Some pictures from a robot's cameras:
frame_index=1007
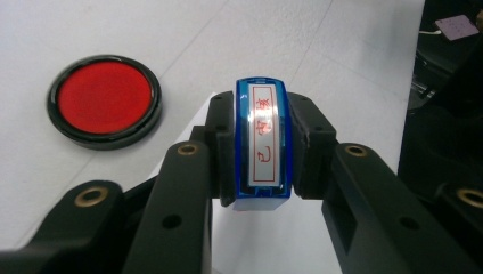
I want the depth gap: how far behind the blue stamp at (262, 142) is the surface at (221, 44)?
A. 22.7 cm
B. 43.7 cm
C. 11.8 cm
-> C
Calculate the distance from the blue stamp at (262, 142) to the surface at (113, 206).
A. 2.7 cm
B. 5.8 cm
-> B
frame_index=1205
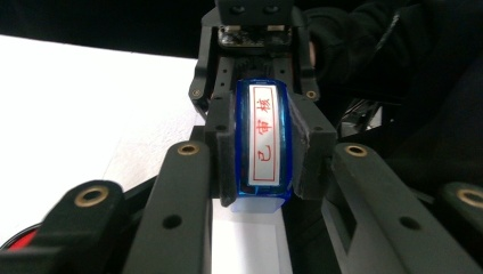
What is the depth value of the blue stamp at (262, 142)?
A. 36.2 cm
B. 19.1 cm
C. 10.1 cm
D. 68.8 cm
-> C
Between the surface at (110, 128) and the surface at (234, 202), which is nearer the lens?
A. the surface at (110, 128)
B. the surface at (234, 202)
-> B
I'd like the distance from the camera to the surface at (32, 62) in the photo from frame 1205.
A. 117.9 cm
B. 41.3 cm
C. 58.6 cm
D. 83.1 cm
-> B
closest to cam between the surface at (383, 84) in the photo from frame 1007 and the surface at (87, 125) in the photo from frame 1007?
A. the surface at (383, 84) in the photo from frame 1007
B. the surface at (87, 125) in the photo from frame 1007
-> B
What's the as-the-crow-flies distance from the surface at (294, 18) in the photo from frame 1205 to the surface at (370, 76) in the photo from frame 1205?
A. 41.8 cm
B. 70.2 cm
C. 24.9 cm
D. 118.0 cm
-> C
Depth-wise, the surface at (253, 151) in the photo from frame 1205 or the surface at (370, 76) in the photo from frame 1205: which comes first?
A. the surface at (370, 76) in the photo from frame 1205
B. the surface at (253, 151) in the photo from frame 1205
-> B
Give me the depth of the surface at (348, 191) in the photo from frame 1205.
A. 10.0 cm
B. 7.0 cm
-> B
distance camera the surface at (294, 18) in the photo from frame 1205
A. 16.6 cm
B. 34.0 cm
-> A
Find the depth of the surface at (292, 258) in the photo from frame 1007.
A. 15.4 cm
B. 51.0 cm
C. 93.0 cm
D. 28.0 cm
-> A
